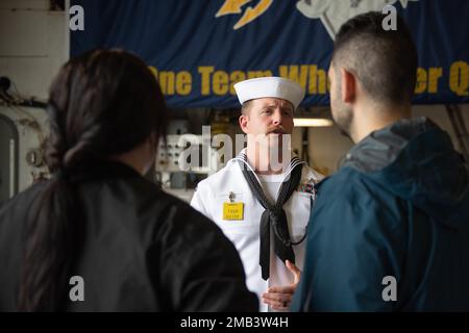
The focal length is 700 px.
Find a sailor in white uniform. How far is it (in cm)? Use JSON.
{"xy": [264, 191], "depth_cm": 249.6}
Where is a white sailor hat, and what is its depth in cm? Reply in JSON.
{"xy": [270, 90], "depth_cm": 261.9}
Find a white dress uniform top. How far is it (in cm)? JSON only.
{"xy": [251, 219], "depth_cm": 247.7}
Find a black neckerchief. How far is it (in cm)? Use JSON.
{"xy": [274, 214], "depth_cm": 240.8}
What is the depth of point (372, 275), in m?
1.579
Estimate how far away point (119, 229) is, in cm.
151.3
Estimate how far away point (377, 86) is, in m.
1.704
